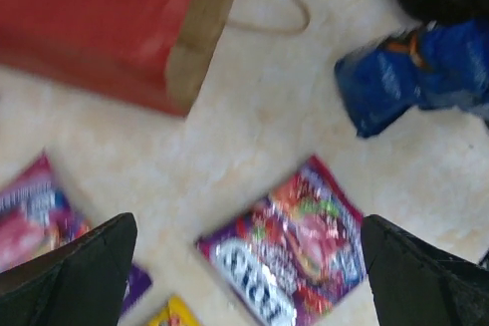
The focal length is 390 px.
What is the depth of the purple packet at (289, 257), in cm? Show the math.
Physical span ≈ 14.0 cm
Endpoints: (240, 297), (353, 206)
Apparent span = √((353 − 240)² + (297 − 206)²) = 145 px
Distance = focal length × physical span ÷ apparent span = 390 × 14.0 ÷ 145 = 37.7 cm
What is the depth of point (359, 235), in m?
0.379
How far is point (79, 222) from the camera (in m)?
0.349
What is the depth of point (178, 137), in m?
0.399
